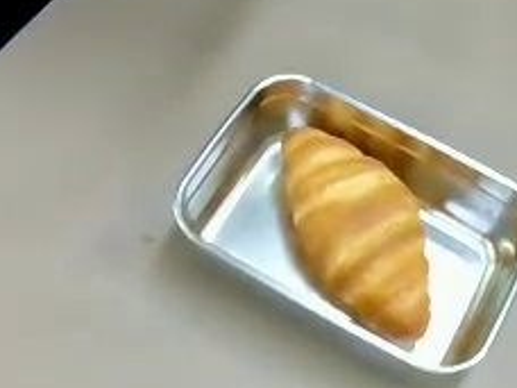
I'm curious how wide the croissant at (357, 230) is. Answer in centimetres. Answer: 7.3 centimetres.
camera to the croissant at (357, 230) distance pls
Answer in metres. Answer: 0.450 metres.
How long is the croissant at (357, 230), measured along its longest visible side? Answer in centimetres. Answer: 11.1 centimetres.
